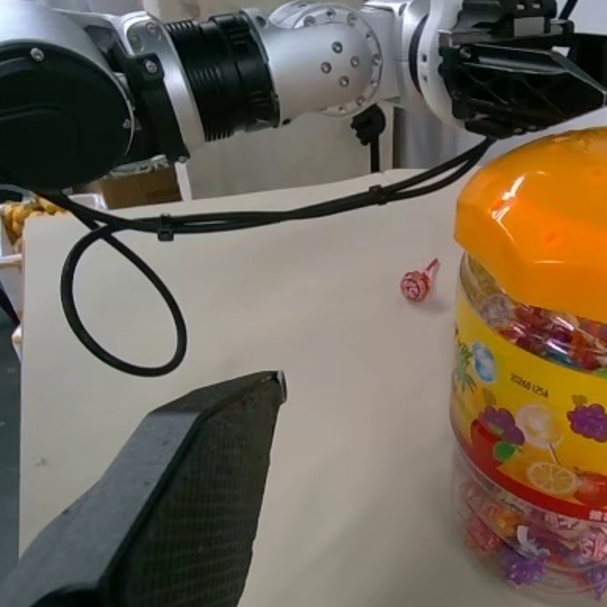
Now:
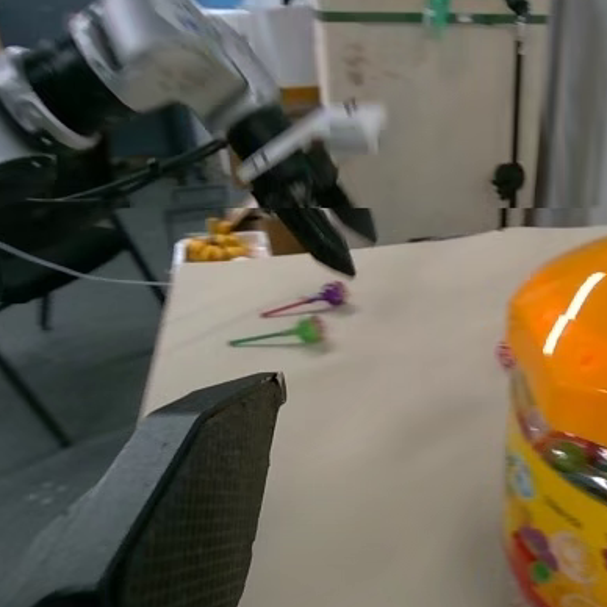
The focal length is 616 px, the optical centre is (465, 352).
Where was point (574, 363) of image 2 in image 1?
[540, 241]
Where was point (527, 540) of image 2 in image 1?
[490, 423]
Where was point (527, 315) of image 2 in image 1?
[483, 209]
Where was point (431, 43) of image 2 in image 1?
out of view
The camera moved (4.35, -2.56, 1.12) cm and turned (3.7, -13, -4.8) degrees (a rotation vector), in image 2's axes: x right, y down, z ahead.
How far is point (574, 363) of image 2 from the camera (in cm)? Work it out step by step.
Same point in image 1: (540, 241)
Lens distortion: small
Corrected for the turn = (540, 241) rotated by (-3.7, 13, 4.8) degrees = (695, 290)
Shift in x = 695 − 574 = 121 px
Pixels from centre = 695 − 465 = 230 px
Depth = (focal length × move right − pixels from centre × move ahead) ÷ shift = (616 × 4.35 − 230 × 1.12) ÷ 121 = (2679.6 − 257.6) ÷ 121 = 2422 ÷ 121 = 20.0 cm
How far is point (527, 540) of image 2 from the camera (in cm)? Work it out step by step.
Same point in image 1: (490, 423)
Lens distortion: small
Corrected for the turn = (490, 423) rotated by (-3.7, 13, 4.8) degrees = (626, 475)
Shift in x = 626 − 527 = 99 px
Pixels from centre = 626 − 465 = 161 px
Depth = (focal length × move right − pixels from centre × move ahead) ÷ shift = (616 × 4.35 − 161 × 1.12) ÷ 99 = (2679.6 − 180.32) ÷ 99 = 2499.28 ÷ 99 = 25.2 cm
